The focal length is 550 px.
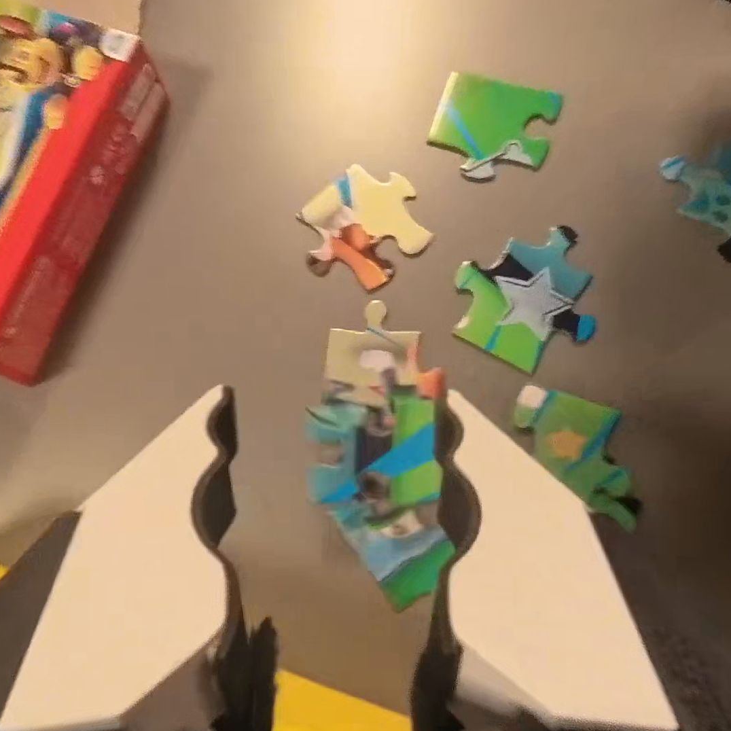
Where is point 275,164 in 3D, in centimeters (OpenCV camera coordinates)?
(-5.0, -10.3, 31.4)

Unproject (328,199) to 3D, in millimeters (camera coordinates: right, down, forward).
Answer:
(-21, -82, 304)

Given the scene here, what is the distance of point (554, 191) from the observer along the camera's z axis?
0.976 ft

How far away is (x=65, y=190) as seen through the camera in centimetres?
27.4

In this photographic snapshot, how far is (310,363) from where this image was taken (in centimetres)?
27.6

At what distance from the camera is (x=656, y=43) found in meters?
0.320

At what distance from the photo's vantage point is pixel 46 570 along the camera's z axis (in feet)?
0.247

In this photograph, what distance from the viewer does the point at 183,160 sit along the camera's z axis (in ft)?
1.046

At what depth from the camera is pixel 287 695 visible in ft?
0.608

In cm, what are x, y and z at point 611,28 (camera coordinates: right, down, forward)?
(12.6, -16.9, 32.5)

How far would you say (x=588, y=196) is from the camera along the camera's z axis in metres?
0.295

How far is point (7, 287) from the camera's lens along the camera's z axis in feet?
0.838
